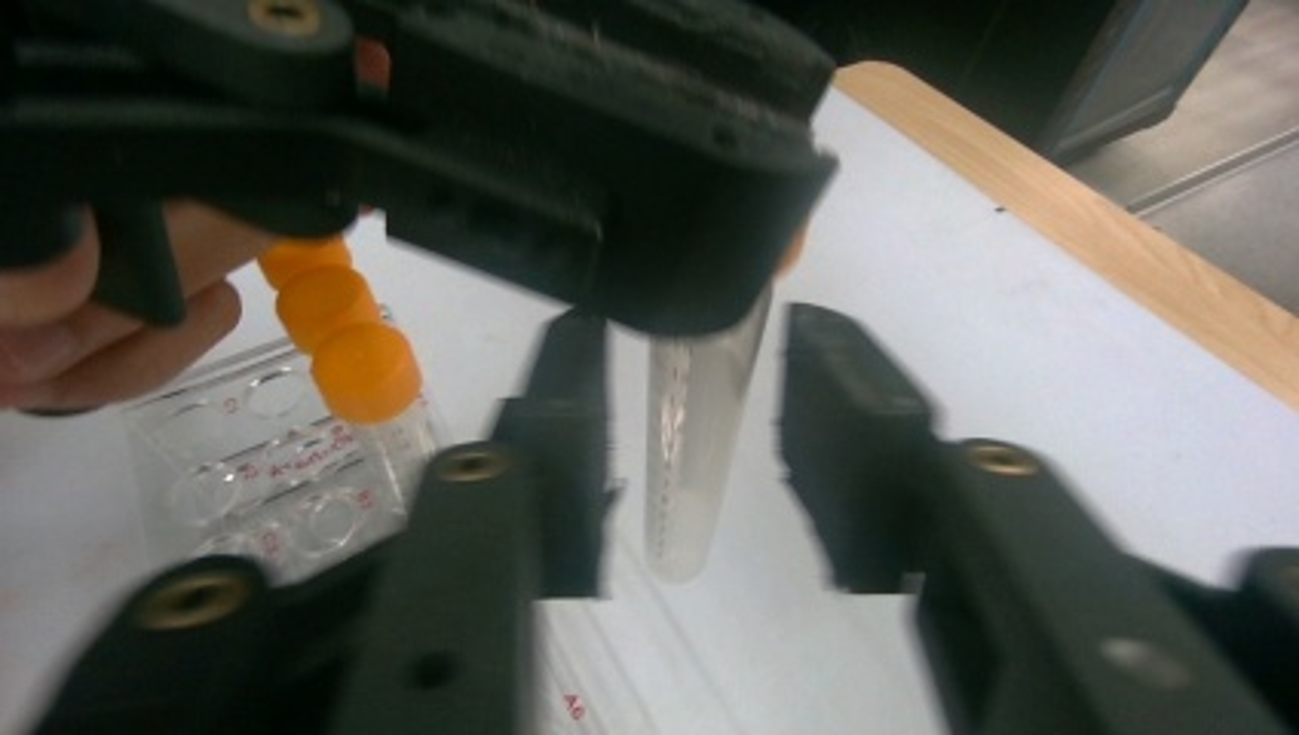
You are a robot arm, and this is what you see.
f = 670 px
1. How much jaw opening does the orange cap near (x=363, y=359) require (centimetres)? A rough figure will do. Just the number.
2
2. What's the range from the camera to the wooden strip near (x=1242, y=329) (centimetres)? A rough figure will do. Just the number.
36
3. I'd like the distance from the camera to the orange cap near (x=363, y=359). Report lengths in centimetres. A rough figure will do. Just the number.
14
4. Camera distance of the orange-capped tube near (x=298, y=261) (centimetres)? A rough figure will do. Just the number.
15
